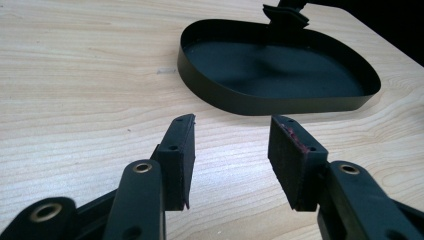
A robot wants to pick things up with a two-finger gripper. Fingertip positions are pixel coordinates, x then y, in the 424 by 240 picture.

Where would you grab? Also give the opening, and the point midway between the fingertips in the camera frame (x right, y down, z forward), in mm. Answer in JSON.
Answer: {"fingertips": [[284, 95], [289, 131]], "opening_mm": 58, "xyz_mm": [85, -10, 249]}

